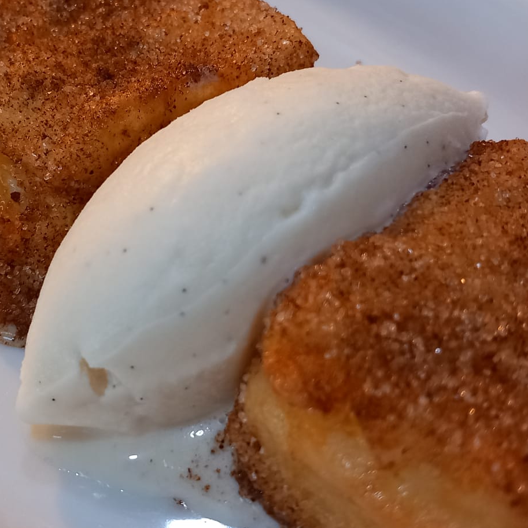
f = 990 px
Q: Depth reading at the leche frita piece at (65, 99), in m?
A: 0.140 m
